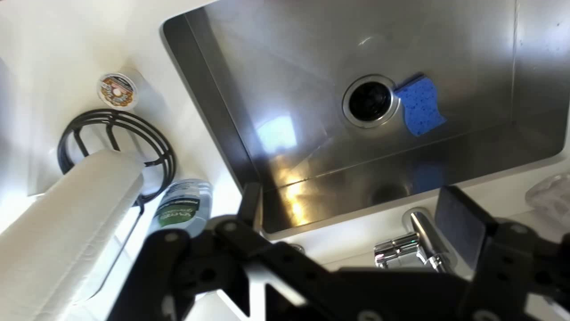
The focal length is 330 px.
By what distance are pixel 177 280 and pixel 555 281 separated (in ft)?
0.409

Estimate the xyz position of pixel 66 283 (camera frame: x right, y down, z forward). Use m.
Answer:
(-0.195, 0.107, 0.289)

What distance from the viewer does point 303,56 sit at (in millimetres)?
615

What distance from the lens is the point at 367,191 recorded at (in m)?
0.698

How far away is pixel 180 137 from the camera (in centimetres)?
49.7

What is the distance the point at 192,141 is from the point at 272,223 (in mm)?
261

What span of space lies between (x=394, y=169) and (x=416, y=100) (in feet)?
0.508

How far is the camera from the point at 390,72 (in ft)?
2.102

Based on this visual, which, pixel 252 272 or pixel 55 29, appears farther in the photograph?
pixel 55 29

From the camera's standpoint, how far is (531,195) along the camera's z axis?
2.106 ft

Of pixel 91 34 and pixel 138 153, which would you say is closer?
pixel 91 34

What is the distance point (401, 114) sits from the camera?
69.0 centimetres

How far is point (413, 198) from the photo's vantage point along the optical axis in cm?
62.4

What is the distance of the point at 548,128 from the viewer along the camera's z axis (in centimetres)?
62.3

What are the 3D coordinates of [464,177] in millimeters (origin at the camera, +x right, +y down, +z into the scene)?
(354, 32, 654)

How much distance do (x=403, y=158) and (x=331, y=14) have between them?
13.73 inches

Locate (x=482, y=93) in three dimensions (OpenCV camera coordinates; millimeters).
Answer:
(402, -140, 672)

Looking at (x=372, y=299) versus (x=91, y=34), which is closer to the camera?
(x=372, y=299)

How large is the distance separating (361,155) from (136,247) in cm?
49.1

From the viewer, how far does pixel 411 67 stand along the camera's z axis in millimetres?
637

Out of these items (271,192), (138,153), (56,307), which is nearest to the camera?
(56,307)

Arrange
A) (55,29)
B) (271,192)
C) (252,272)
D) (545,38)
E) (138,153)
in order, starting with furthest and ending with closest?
(271,192) → (545,38) → (138,153) → (55,29) → (252,272)

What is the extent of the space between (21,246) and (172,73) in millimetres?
265
